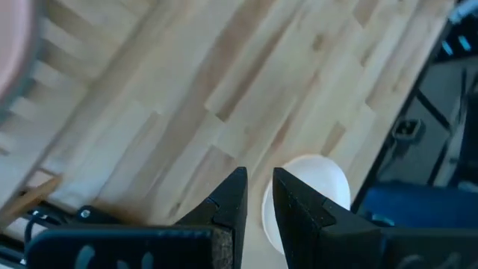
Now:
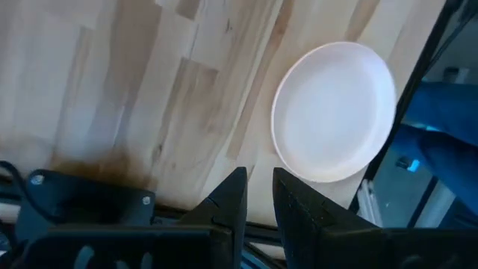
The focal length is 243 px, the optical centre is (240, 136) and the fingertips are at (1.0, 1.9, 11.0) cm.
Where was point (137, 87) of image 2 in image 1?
[174, 159]
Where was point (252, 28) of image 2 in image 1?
[261, 135]
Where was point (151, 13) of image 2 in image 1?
[200, 112]
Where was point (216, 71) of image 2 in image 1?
[232, 158]
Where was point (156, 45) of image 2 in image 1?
[196, 133]
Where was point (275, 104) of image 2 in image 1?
[267, 191]
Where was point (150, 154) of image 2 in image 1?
[169, 210]
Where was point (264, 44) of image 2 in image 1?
[267, 147]
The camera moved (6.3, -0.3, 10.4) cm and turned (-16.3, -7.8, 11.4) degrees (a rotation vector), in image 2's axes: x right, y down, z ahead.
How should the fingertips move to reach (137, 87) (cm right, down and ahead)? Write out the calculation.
In image 1: (174, 159)
Lens distortion: small
Corrected for the turn = (174, 159) rotated by (16.3, 7.8, -11.4) degrees = (207, 99)
Disparity in x = 207 - 137 = 70 px
Pixels from centre = 207 - 240 = -33 px
Depth = (focal length · move right - pixels from centre · move ahead) / disparity = (243 · 6.3 - (-33) · 10.4) / 70 = (1530.9 - (-343.2)) / 70 = 1874.1 / 70 = 26.8 cm
Right of the camera ≈ -11.5 cm
Down from the camera ≈ -5.5 cm
Offset = (right, down, depth) - fingertips = (-11.5, -5.5, 26.8) - (1.0, 1.9, 11.0) = (-12.5, -7.4, 15.8) cm
If I closed now, would that point be between the fingertips? no
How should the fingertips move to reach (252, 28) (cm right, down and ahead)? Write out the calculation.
In image 1: (261, 135)
Lens distortion: small
Corrected for the turn = (261, 135) rotated by (16.3, 7.8, -11.4) degrees = (289, 55)
Disparity in x = 289 - 252 = 37 px
Pixels from centre = 289 - 240 = 49 px
Depth = (focal length · move right - pixels from centre · move ahead) / disparity = (243 · 6.3 - 49 · 10.4) / 37 = (1530.9 - 509.6) / 37 = 1021.3 / 37 = 27.6 cm
Right of the camera = (x - centre x) · depth / focal length = (252 - 240) · 27.6 / 243 = 1.4 cm
Down from the camera = (y - centre y) · depth / focal length = (28 - 136) · 27.6 / 243 = -12.3 cm
Offset = (right, down, depth) - fingertips = (1.4, -12.3, 27.6) - (1.0, 1.9, 11.0) = (0.4, -14.2, 16.6) cm
If I closed now, would that point be between the fingertips? no
